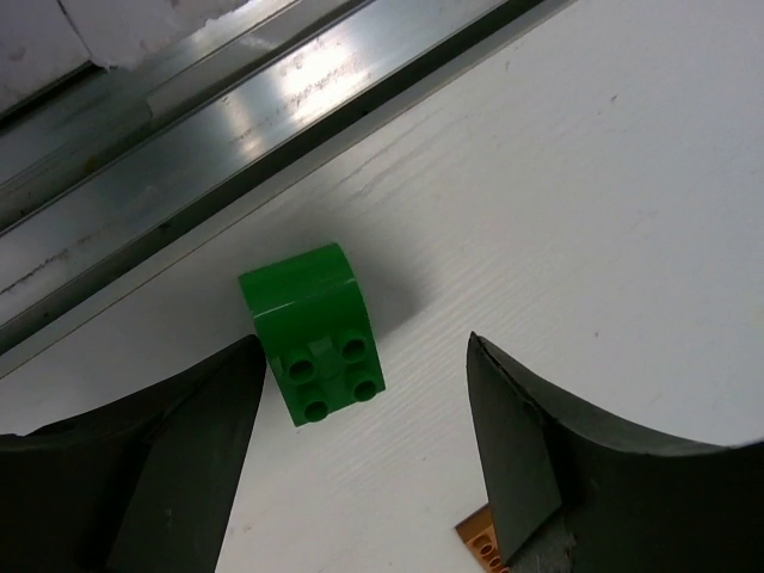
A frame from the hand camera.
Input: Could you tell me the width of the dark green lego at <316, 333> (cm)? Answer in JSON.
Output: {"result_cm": 3.0}
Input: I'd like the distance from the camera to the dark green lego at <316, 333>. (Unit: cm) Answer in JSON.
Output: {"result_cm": 12.9}
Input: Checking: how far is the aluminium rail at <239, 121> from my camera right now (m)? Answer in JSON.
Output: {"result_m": 0.120}
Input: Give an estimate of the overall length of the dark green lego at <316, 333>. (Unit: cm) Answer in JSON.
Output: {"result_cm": 4.7}
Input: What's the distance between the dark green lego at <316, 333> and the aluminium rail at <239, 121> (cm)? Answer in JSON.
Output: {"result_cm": 5.9}
